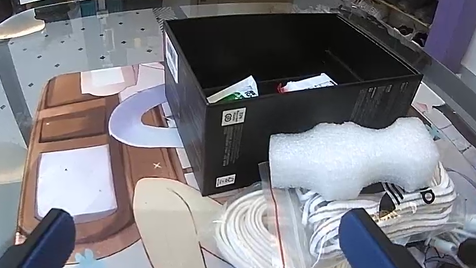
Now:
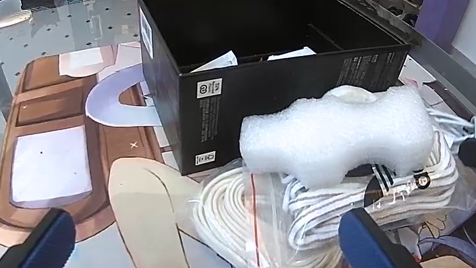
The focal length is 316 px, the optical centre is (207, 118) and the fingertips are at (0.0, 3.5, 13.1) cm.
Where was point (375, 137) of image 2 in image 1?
[389, 155]
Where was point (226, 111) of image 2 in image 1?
[247, 138]
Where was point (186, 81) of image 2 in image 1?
[212, 109]
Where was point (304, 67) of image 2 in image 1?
[322, 98]
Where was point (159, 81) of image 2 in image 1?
[184, 105]
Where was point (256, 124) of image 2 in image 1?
[283, 140]
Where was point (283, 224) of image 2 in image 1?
[300, 244]
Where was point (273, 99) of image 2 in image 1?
[294, 126]
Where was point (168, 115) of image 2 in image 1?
[191, 138]
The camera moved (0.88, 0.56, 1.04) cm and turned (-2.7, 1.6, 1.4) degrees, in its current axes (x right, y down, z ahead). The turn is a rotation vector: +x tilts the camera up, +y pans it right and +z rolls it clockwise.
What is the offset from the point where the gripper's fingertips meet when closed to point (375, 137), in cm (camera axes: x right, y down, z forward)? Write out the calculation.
Match in image 1: (389, 155)
Lens distortion: too large to triangulate
Depth ≈ 12.4 cm
Right of the camera ≈ 7.4 cm
Down from the camera ≈ 0.8 cm
Offset = (right, down, depth) - fingertips = (7.4, 0.8, 12.4) - (0.0, 3.5, 13.1) = (7.4, -2.7, -0.7) cm
Between the fingers? no
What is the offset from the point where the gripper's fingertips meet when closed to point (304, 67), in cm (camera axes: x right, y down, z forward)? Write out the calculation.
Match in image 1: (322, 98)
Lens distortion: too large to triangulate
Depth ≈ 16.7 cm
Right of the camera ≈ 5.3 cm
Down from the camera ≈ -2.8 cm
Offset = (right, down, depth) - fingertips = (5.3, -2.8, 16.7) - (0.0, 3.5, 13.1) = (5.3, -6.3, 3.6) cm
Between the fingers? no
